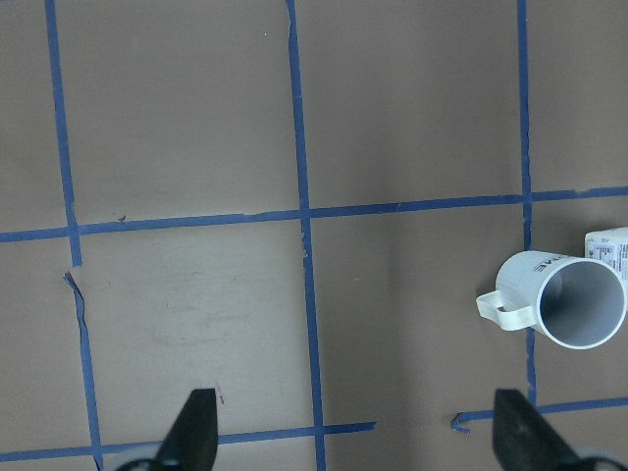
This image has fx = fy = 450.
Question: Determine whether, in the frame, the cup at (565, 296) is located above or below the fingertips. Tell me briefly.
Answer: In the frame, the cup at (565, 296) is above the fingertips.

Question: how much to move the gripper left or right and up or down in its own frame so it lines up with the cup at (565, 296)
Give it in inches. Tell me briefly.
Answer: Go 9.7 in right and 1.6 in down.

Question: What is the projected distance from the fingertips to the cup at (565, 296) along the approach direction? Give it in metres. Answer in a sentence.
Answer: For the fingertips to be even with the cup at (565, 296), the arm must advance 0.315 m.

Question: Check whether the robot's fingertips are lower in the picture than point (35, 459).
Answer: No.

